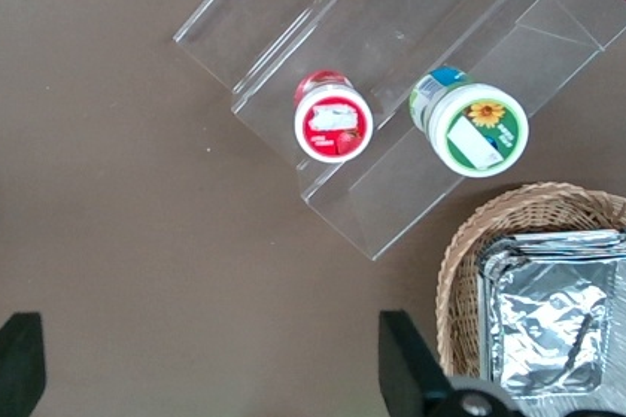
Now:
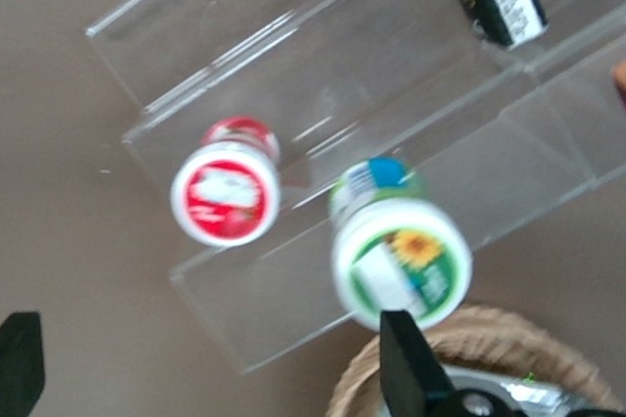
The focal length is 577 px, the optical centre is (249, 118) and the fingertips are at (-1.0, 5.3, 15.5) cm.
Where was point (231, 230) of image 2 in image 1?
[344, 148]
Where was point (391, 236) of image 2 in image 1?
[468, 109]
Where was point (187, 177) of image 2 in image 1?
[302, 117]
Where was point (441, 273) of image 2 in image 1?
[508, 126]
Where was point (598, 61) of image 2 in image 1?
out of view
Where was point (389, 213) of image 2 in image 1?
[462, 95]
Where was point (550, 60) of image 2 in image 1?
out of view
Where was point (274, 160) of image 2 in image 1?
[358, 92]
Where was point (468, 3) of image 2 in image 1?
out of view
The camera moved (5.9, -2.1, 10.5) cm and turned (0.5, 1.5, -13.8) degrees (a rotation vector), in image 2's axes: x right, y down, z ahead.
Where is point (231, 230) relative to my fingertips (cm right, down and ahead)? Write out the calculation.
In image 1: (344, 148)
Lens distortion: small
Corrected for the turn = (344, 148) rotated by (-0.5, -1.5, 13.8) degrees = (318, 173)
Disparity in x = 318 - 231 = 87 px
Pixels from centre = 318 - 249 = 69 px
Depth = (focal length * move right - pixels from centre * move ahead) / disparity = (577 * 5.9 - 69 * 10.5) / 87 = (3404.3 - 724.5) / 87 = 2679.8 / 87 = 30.8 cm
Right of the camera = (x - centre x) * depth / focal length = (231 - 249) * 30.8 / 577 = -1.0 cm
Down from the camera = (y - centre y) * depth / focal length = (230 - 118) * 30.8 / 577 = 6.0 cm
Offset = (right, down, depth) - fingertips = (-1.0, 6.0, 30.8) - (-1.0, 5.3, 15.5) = (0.0, 0.7, 15.3) cm
Between the fingers? no
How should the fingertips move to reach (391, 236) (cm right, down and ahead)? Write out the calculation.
In image 1: (468, 109)
Lens distortion: small
Corrected for the turn = (468, 109) rotated by (-0.5, -1.5, 13.8) degrees = (446, 164)
Disparity in y = 164 - 236 = -72 px
Pixels from centre = 164 - 118 = 46 px
Depth = (focal length * move down - pixels from centre * move ahead) / disparity = (577 * (-2.1) - 46 * 10.5) / (-72) = (-1211.7 - 483) / (-72) = -1694.7 / (-72) = 23.5 cm
Right of the camera = (x - centre x) * depth / focal length = (391 - 249) * 23.5 / 577 = 5.8 cm
Down from the camera = (y - centre y) * depth / focal length = (236 - 118) * 23.5 / 577 = 4.8 cm
Offset = (right, down, depth) - fingertips = (5.8, 4.8, 23.5) - (-1.0, 5.3, 15.5) = (6.8, -0.5, 8.0) cm
Between the fingers? no
